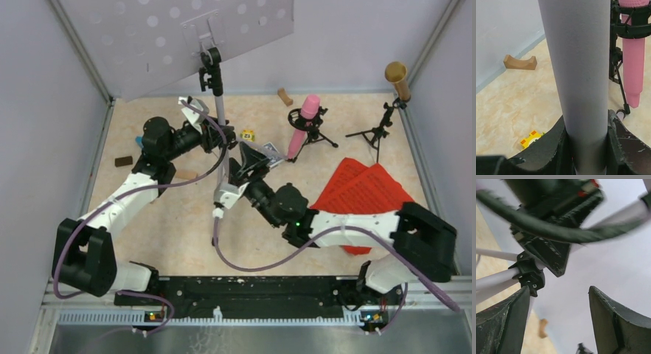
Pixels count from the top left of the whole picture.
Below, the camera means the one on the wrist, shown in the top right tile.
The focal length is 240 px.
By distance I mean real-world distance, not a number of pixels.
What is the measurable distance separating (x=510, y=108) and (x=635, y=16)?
335mm

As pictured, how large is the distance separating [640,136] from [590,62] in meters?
0.403

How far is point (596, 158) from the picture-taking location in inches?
4.36

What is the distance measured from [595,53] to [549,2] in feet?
0.065

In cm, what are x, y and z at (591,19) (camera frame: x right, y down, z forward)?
(0.7, -1.7, 6.0)

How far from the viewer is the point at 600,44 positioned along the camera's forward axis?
0.067 m

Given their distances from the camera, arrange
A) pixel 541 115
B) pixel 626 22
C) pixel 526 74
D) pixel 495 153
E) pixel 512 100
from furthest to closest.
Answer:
pixel 526 74
pixel 512 100
pixel 541 115
pixel 495 153
pixel 626 22

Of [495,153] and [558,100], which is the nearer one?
[495,153]

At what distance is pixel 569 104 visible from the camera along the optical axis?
8.5 centimetres

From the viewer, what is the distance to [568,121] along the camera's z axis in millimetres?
95

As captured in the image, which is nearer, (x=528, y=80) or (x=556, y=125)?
(x=556, y=125)

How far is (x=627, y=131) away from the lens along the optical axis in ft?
0.340

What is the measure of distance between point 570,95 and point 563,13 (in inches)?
1.24

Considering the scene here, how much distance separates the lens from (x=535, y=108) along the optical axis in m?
0.514

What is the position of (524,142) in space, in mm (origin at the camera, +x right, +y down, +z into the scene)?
(-71, 102, 448)

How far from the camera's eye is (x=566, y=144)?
0.103 metres

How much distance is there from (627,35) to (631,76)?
0.264ft

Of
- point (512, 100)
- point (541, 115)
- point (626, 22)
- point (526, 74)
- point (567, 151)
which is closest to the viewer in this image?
point (567, 151)

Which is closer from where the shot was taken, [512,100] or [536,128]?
[536,128]

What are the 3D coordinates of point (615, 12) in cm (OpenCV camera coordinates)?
(7.2, -10.3, 32.0)

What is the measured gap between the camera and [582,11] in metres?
0.057

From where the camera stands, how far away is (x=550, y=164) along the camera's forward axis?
69mm

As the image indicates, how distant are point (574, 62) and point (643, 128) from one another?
414 millimetres
